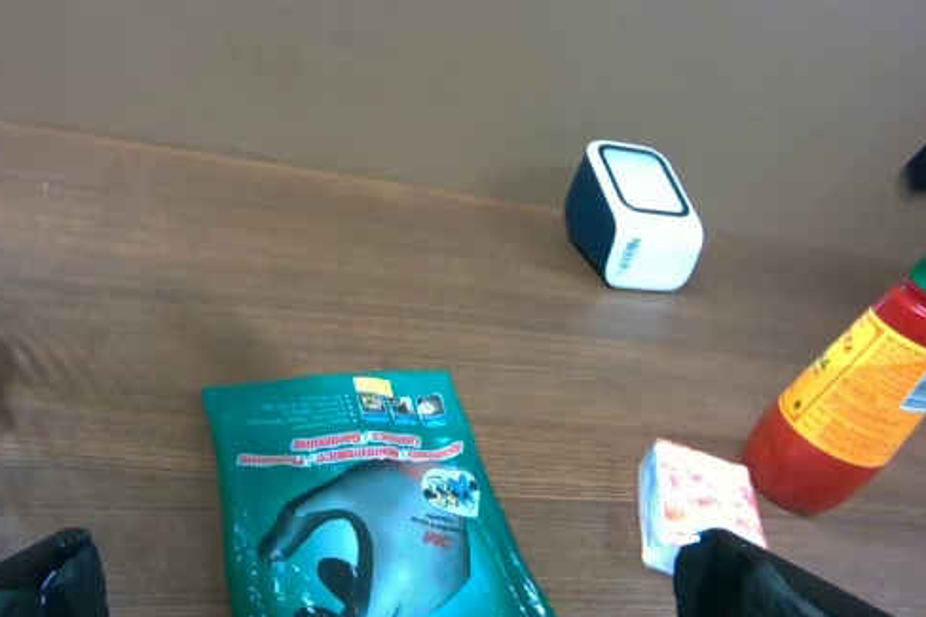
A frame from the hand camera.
The gripper needs to line up with the printed label at pixel x=856, y=405; what side-to-side move does that take (metres)?
right by 0.230
How far past the fingertips, in the pointing direction, is the green glove package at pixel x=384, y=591 (metres)?
0.105
How far is it, along the gripper's heading, from the fingertips to the printed label at pixel x=856, y=405 (metres)?
0.194
Which way, and how far, should the hand shift sideways to be centered on the green glove package (metres)?
left by 0.007
up or down in the picture so the gripper points at the green glove package
down
